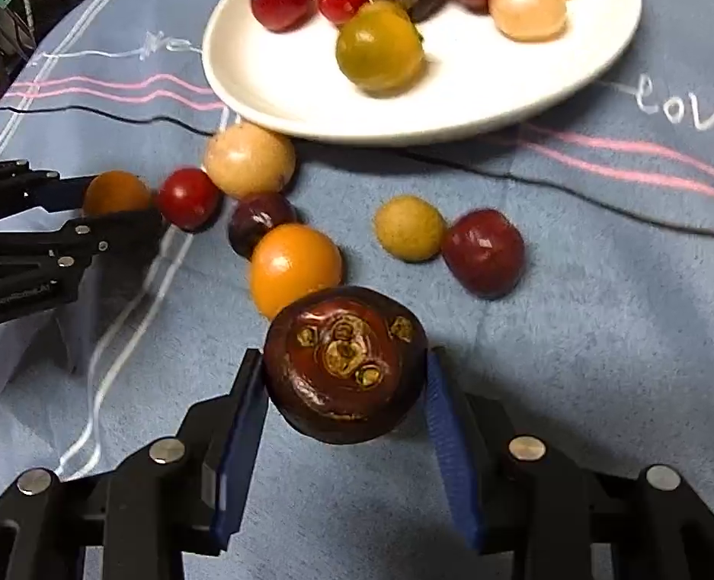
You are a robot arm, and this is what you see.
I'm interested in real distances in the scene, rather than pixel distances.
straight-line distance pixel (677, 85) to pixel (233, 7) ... 27.1 cm
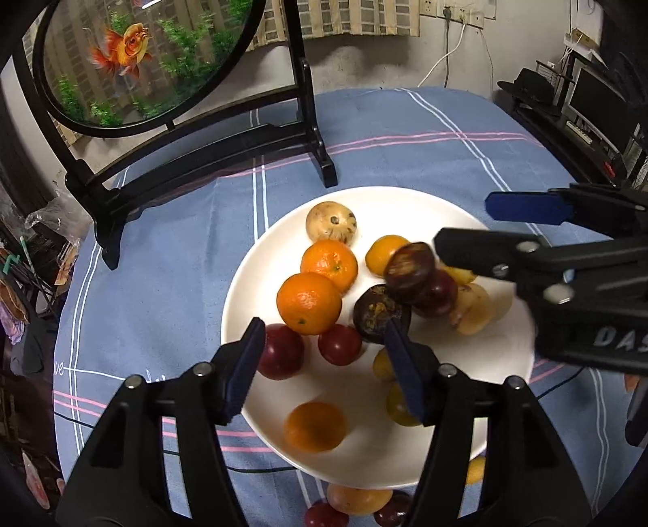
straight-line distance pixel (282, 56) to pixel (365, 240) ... 82.7 cm
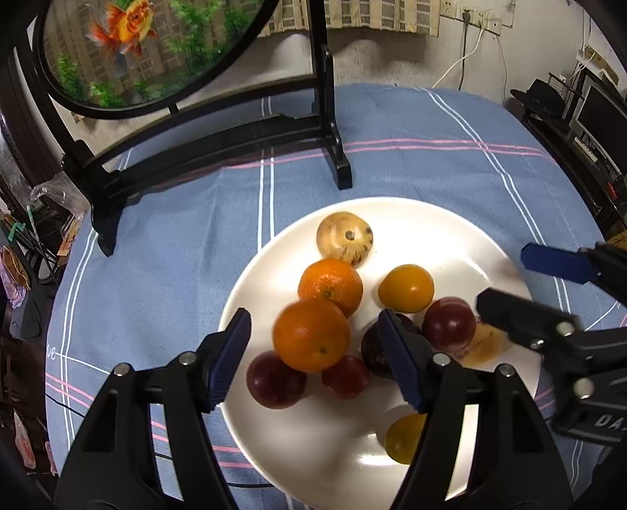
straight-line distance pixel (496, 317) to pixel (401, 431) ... 8.8 cm
